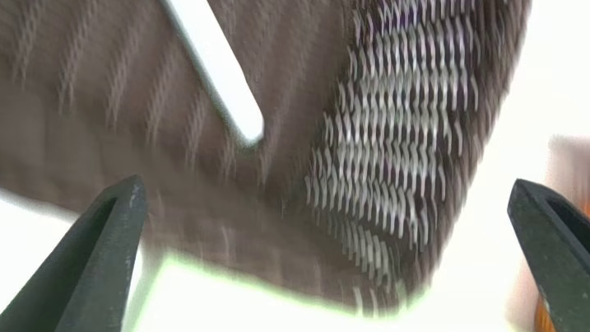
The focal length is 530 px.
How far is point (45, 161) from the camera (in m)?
0.17
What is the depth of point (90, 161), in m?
0.20
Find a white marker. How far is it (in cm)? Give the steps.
Position in the image: (195, 25)
Opposite edges: (178, 31), (213, 13)
Apparent size = √((213 - 178)² + (31 - 13)²) = 39 px
Real size ≈ 2.1 cm
Depth = focal length · real size / apparent size = 530 · 2.1 / 39 = 28.5 cm
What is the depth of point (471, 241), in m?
0.42
